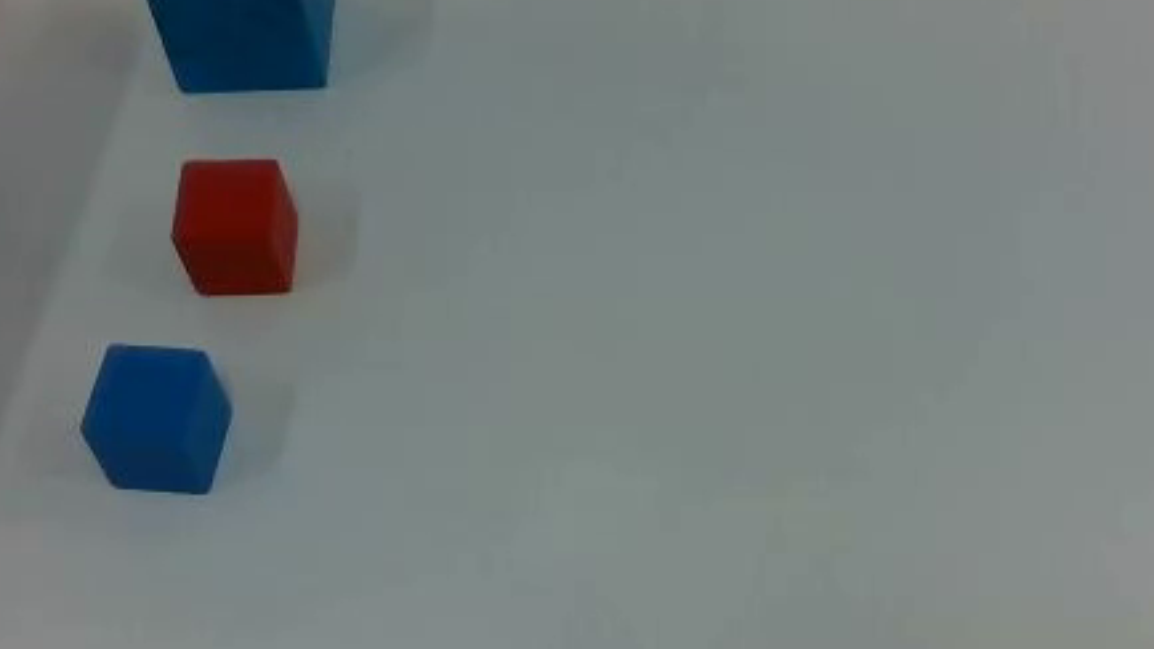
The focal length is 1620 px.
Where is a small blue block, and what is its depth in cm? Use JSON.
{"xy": [155, 426], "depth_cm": 44.1}
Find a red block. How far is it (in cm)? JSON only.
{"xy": [237, 227], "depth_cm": 47.8}
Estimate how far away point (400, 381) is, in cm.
48.0
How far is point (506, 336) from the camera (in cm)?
48.5
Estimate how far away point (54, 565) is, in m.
0.453
